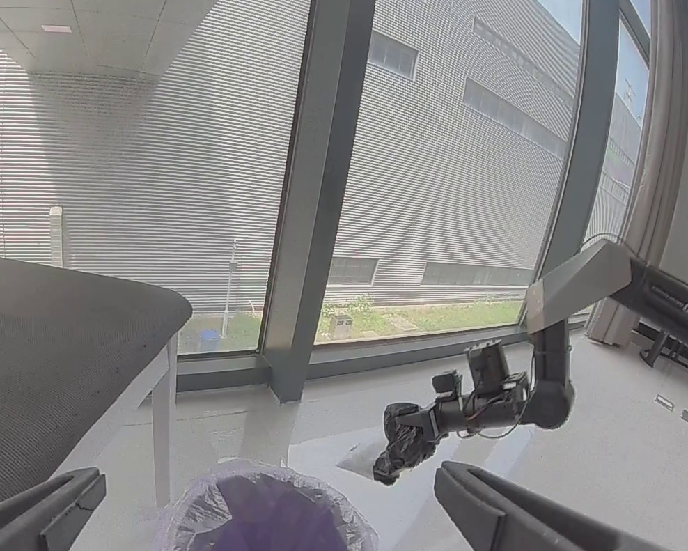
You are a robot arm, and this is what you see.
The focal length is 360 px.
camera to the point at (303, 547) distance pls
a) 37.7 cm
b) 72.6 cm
a
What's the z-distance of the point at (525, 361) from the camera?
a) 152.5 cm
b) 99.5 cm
a
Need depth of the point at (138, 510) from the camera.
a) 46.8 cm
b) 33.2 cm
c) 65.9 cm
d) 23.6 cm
a
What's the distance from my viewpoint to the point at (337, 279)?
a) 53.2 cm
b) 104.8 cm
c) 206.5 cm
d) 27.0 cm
b
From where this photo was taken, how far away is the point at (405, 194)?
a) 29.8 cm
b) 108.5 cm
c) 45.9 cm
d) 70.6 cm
b
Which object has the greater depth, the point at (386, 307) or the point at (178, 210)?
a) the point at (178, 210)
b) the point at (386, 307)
b
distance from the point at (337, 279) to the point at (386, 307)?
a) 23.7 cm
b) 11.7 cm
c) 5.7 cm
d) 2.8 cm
a
